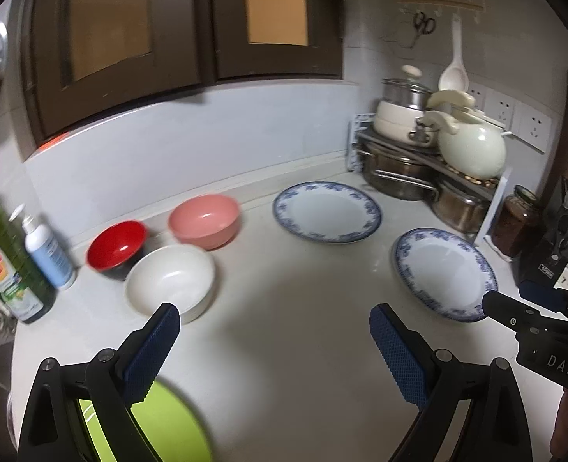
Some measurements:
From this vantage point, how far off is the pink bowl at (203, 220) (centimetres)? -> I'd estimate 42.6 cm.
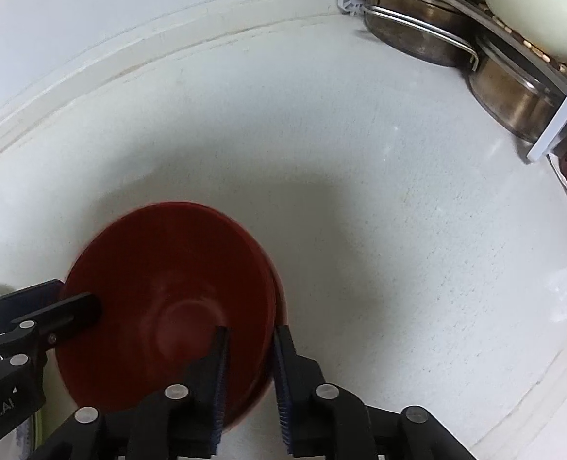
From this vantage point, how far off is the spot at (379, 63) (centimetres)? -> I'd estimate 34.1 cm.
